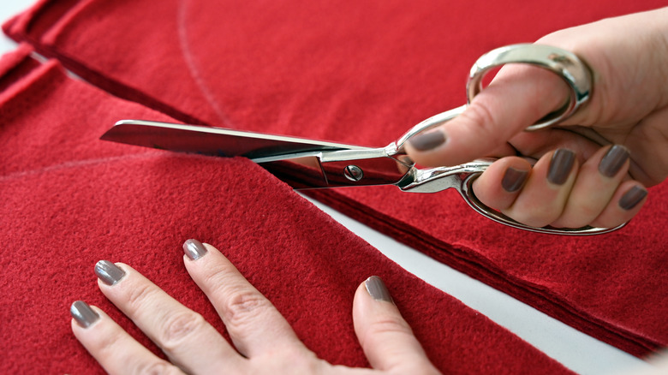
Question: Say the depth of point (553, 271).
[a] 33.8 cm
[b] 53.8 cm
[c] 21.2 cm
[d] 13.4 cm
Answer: [a]

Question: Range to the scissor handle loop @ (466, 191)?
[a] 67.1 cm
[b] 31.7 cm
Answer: [b]

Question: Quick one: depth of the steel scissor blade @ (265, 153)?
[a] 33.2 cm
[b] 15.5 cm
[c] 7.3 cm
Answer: [a]

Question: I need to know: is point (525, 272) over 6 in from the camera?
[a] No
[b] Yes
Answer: [b]

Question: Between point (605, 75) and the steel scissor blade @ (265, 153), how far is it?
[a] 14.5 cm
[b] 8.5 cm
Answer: [a]

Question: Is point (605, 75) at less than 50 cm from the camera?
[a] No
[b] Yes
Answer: [b]

